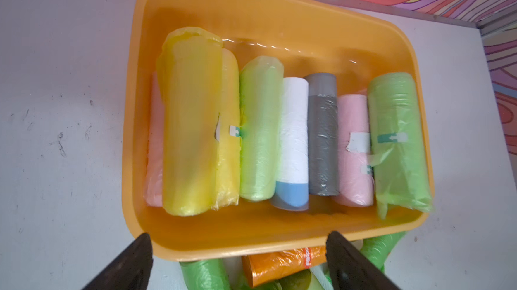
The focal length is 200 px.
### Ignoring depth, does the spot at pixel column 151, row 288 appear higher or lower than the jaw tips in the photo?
Lower

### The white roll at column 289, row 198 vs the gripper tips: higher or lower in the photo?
Higher

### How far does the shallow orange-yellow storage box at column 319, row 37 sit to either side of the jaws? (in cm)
11.3 cm to the right

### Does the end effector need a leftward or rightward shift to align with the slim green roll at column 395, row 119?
Right

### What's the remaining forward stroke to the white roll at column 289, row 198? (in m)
0.103 m

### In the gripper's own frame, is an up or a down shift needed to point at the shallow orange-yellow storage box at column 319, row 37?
Up

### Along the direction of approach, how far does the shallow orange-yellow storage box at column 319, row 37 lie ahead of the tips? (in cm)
23.5 cm

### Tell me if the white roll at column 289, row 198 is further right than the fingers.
Yes

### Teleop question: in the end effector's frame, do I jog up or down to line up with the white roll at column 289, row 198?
Down

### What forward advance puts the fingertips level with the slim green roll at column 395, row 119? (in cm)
14.4 cm

